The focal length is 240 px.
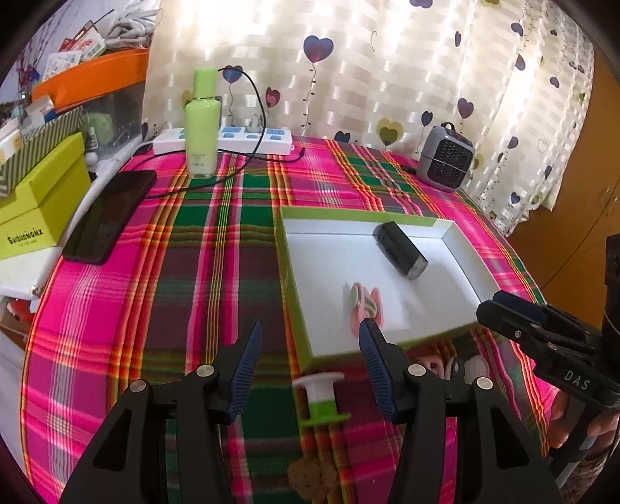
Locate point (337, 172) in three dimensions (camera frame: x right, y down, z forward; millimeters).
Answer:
(47, -152, 379)

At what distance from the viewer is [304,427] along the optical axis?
0.432 ft

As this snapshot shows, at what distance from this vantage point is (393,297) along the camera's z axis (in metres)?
0.22

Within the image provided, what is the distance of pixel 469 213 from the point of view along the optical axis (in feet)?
1.37

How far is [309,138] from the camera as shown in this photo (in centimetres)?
47.3

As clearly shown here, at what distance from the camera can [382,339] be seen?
9.5cm

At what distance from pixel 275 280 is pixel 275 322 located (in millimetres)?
41

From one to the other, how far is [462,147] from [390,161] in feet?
0.57

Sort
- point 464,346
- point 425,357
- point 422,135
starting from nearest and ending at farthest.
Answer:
point 425,357 → point 464,346 → point 422,135

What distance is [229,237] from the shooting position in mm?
230

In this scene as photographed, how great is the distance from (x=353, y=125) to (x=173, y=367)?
583mm

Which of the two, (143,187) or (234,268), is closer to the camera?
(234,268)

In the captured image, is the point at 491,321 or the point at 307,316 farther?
the point at 307,316

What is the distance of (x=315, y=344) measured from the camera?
174 millimetres

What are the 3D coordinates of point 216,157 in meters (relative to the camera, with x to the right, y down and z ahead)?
(-0.130, -0.147, 0.290)

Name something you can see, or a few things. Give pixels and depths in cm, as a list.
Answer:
- green bottle (202, 124): 23.5 cm
- grey heater (446, 159): 39.2 cm
- white power strip (240, 140): 34.9 cm
- black phone (109, 217): 20.0 cm
- white-and-green spool (322, 399): 12.7 cm

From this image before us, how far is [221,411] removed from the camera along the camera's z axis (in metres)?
0.06

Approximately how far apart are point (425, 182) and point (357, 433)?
47.6 centimetres
